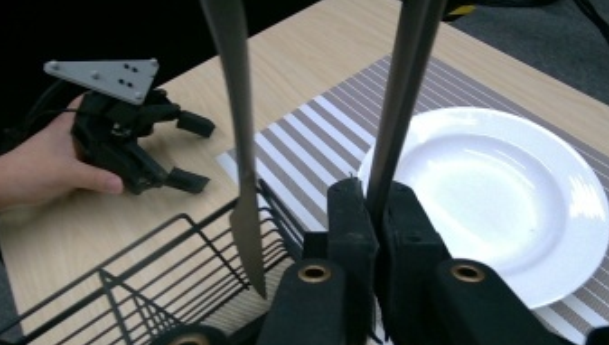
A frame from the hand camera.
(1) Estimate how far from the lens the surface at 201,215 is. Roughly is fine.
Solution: 41 cm
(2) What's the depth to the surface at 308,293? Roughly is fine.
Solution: 7 cm
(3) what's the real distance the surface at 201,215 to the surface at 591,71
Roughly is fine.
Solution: 149 cm
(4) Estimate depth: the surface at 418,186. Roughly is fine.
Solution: 38 cm
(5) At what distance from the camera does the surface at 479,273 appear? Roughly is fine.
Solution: 7 cm
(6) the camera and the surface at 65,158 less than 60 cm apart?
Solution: yes
